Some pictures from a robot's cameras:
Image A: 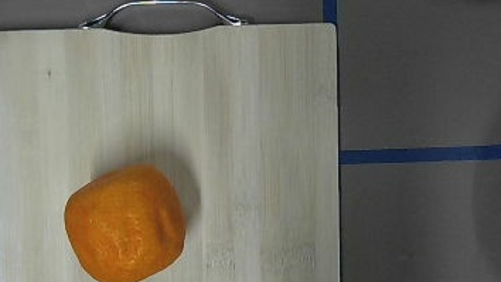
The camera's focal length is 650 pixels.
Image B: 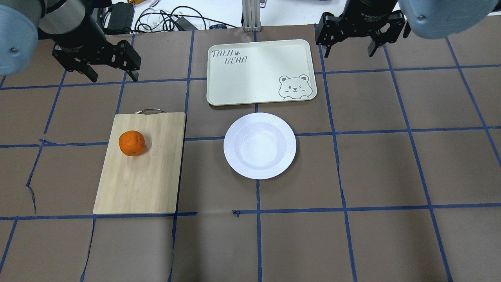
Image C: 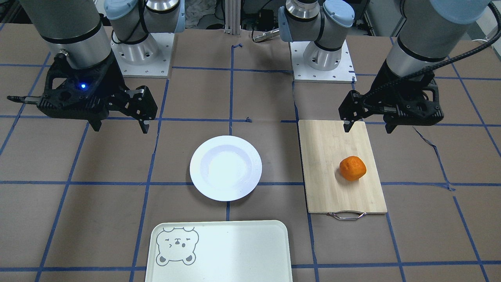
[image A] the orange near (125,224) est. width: 3 in
